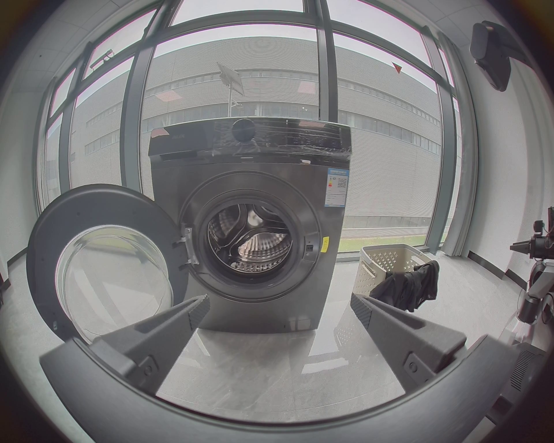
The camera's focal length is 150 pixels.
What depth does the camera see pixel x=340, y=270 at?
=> 109.5 cm
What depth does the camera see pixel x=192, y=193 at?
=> 38.4 cm
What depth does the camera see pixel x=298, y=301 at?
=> 52.9 cm
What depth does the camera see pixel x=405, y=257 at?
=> 71.8 cm
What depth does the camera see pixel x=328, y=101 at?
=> 74.7 cm
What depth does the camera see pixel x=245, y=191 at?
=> 40.1 cm
